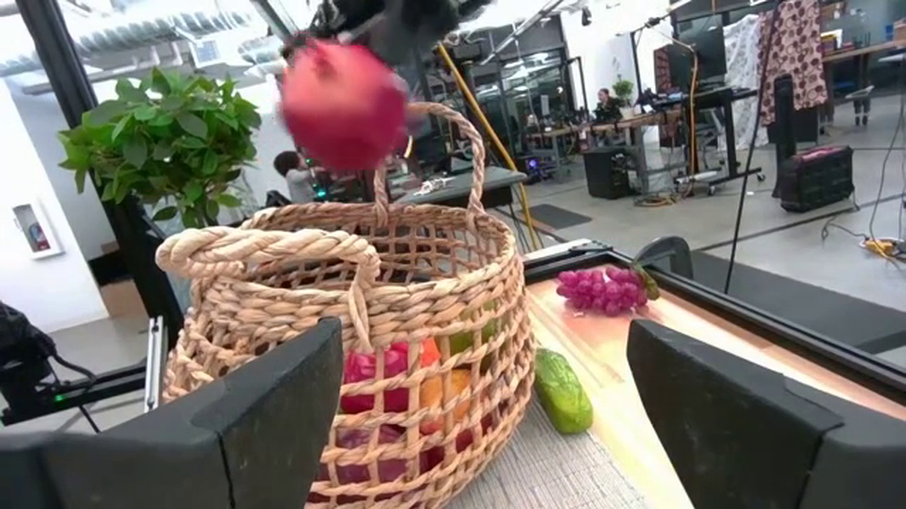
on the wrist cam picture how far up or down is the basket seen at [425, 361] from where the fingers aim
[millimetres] down: 95
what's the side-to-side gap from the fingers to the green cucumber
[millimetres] right: 89
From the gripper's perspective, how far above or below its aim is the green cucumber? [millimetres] down: 196
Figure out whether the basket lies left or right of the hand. left
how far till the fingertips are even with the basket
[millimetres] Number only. 132
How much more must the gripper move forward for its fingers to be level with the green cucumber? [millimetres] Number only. 241
